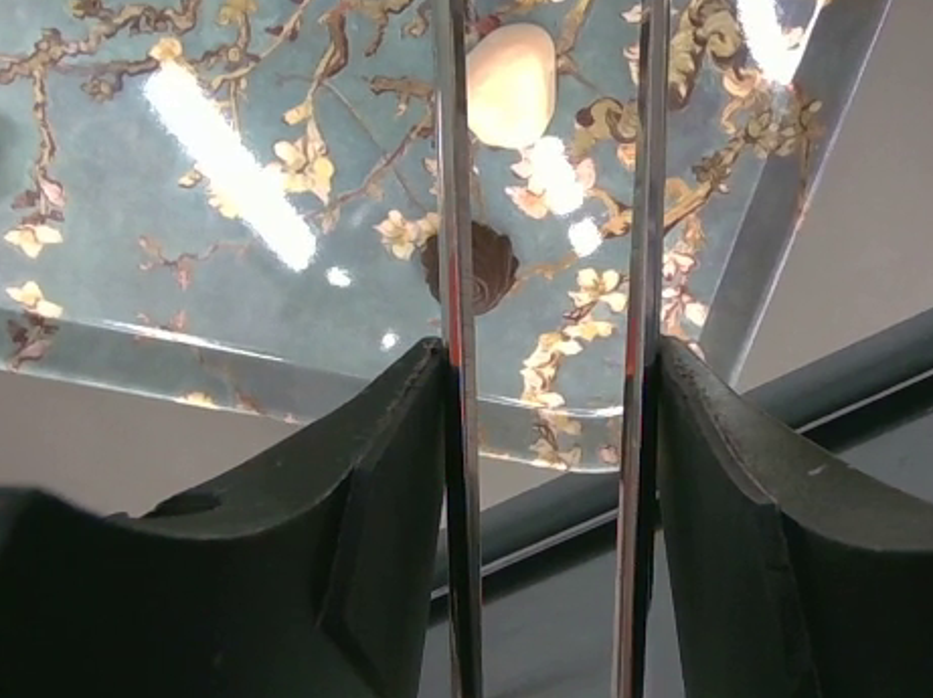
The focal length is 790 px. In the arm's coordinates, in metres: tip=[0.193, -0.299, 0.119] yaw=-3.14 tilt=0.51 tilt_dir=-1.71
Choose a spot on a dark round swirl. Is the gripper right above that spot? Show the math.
Dark round swirl: pixel (496, 264)
Spot straight below the gripper: (528, 200)
Offset right in the picture ≈ -0.010 m
Offset up in the picture ≈ -0.020 m
Picture right, in the arm's axes = (cos(yaw), sin(yaw)) = (cos(-3.14), sin(-3.14)) = (-1.000, -0.002)
Picture up, in the arm's axes = (-sin(yaw), cos(yaw)) = (0.002, -1.000)
Move = offset right · picture right + offset up · picture up = -0.010 · (-1.000, -0.002) + (-0.020) · (0.002, -1.000) = (0.010, 0.020) m
New position = tip + move = (0.193, -0.299) + (0.010, 0.020) = (0.203, -0.279) m
Length of the move = √(0.010² + 0.020²) = 0.022 m
Lined up (within 0.02 m)? 0.022 ≥ 0.02, so no
